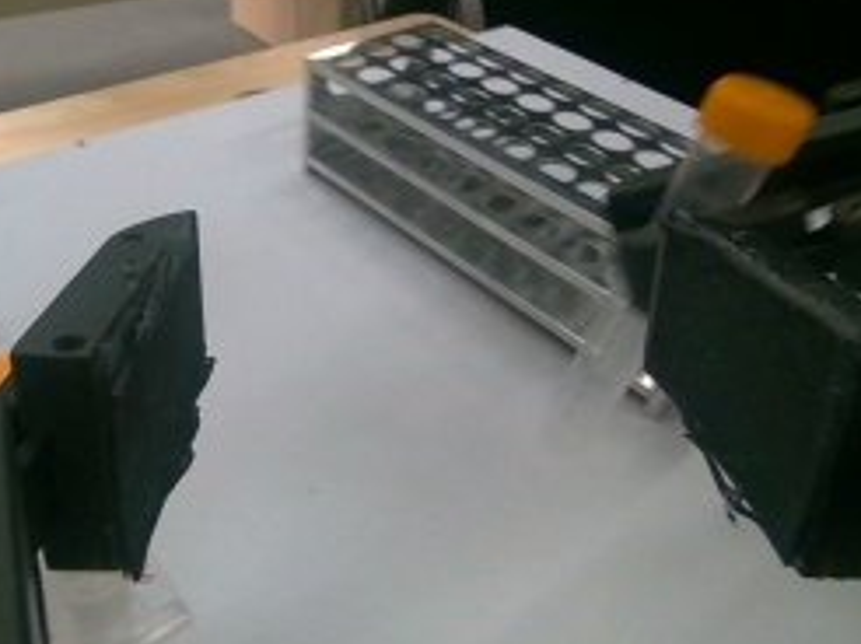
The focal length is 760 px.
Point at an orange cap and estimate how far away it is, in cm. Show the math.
Position in the image: (761, 117)
Edge pixels: (709, 95), (803, 141)
Apparent size = √((803 - 709)² + (141 - 95)²) = 105 px
Actual size ≈ 2.1 cm
Distance = focal length × actual size / apparent size = 760 × 2.1 / 105 = 15.2 cm
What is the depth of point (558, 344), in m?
0.354
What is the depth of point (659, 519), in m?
0.283
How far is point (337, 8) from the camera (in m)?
1.868
